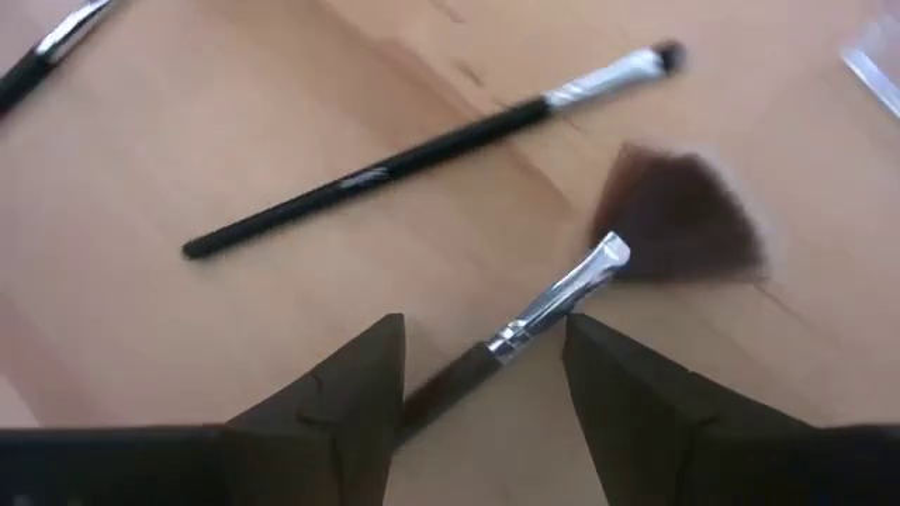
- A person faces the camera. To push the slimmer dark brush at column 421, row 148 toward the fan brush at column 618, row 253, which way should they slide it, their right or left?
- left
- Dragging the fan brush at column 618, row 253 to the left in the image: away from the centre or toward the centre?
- toward the centre
